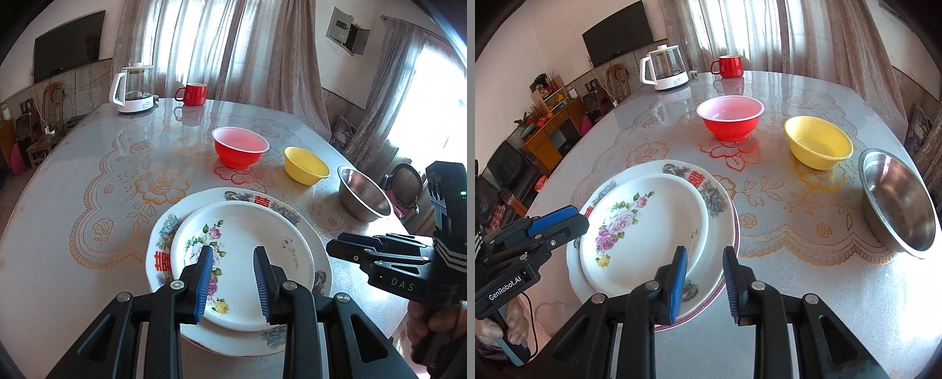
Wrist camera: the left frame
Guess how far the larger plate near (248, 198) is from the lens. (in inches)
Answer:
It's 9.4 inches away.
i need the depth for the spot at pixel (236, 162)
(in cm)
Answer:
Roughly 32.6 centimeters.
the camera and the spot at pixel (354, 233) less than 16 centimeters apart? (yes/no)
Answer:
no
